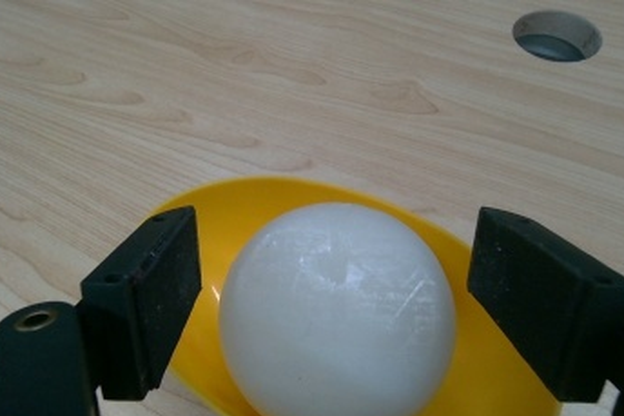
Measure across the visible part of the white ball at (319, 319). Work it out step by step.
Real span ≈ 5.5 cm
Endpoints: (220, 319), (454, 319)
Span in pixels = 454 - 220 = 234 px
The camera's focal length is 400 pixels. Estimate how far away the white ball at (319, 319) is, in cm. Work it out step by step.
Depth = focal length · real span / span in pixels = 400 · 5.5 / 234 = 9.4 cm
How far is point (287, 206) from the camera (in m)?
0.142
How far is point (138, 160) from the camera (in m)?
0.217
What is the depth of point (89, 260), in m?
0.188
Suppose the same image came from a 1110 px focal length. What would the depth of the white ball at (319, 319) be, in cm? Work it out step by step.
Depth = focal length · real span / span in pixels = 1110 · 5.5 / 234 = 26.1 cm
